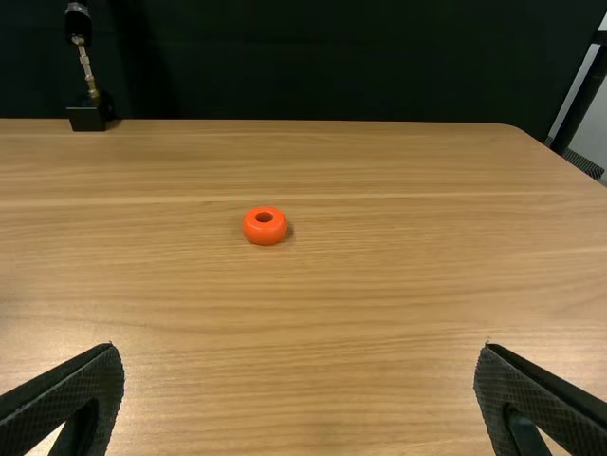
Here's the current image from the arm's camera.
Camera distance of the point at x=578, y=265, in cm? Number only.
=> 35.3
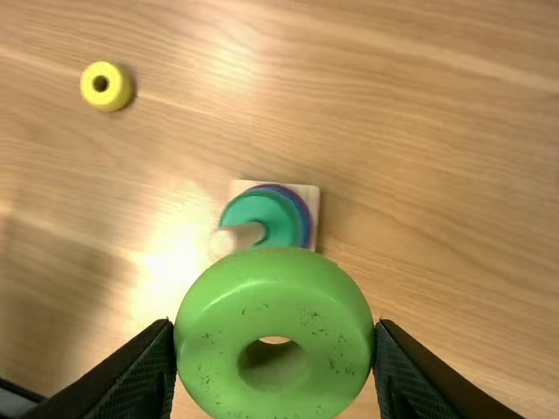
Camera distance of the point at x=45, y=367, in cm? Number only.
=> 36.7
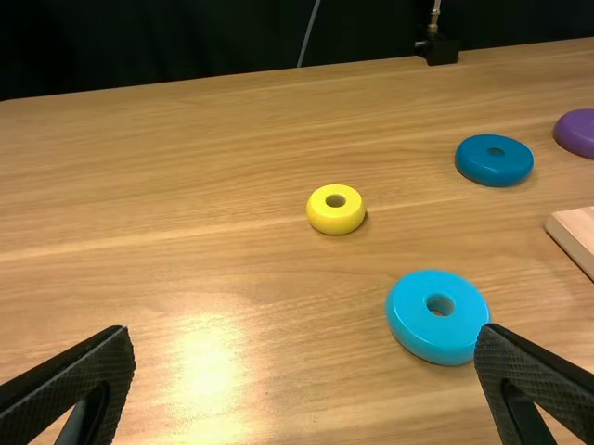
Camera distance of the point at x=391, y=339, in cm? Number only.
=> 22.6
